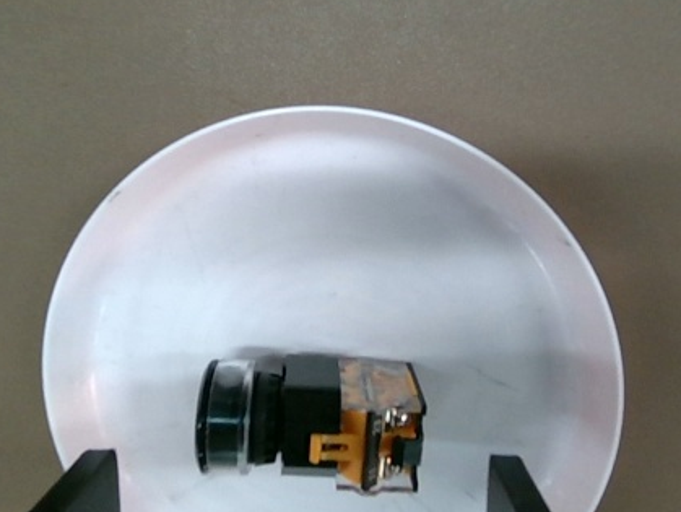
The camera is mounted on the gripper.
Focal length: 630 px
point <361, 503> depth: 22.6 cm
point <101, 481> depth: 14.2 cm
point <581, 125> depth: 19.2 cm
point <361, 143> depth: 19.4 cm
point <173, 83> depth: 20.4 cm
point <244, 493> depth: 23.0 cm
